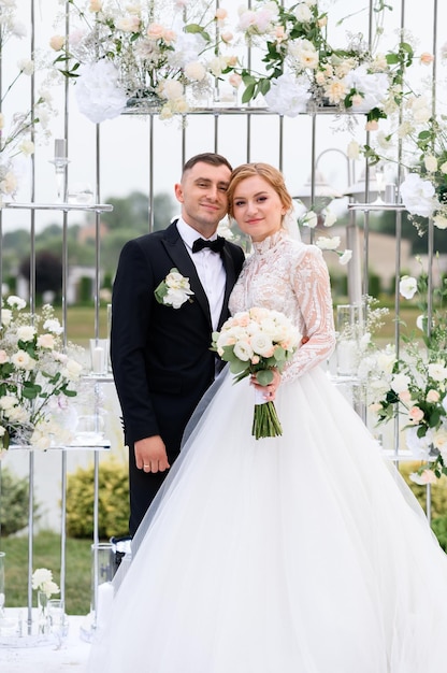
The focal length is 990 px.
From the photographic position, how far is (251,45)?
12.1ft

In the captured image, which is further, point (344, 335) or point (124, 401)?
point (344, 335)

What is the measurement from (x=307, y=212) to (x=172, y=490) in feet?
4.41

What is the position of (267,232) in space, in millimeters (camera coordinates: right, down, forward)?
(148, -353, 3377)

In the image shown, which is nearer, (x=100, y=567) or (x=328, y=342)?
(x=328, y=342)

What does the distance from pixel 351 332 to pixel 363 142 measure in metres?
0.79

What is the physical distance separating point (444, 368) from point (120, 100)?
1.58 m

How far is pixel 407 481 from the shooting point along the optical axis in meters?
7.19

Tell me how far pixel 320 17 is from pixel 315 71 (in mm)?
192

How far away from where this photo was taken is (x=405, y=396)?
148 inches

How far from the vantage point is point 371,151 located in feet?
12.4

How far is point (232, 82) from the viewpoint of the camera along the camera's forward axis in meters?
3.75

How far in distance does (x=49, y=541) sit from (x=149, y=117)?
5184 millimetres

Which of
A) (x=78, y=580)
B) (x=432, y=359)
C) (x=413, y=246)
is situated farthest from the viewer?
(x=413, y=246)

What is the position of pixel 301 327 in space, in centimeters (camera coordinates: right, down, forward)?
(26, -3, 333)

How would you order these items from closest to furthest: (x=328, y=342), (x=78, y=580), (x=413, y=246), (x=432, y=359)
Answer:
(x=328, y=342) → (x=432, y=359) → (x=78, y=580) → (x=413, y=246)

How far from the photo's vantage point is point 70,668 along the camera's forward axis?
12.1ft

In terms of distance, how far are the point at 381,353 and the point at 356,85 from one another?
1.03m

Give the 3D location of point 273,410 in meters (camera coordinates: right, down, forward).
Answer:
(0.16, 0.23, 3.08)

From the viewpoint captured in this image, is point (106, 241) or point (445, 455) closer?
point (445, 455)

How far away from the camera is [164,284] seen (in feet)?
10.9

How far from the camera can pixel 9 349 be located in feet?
12.5

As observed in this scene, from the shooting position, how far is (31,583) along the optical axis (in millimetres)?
4078
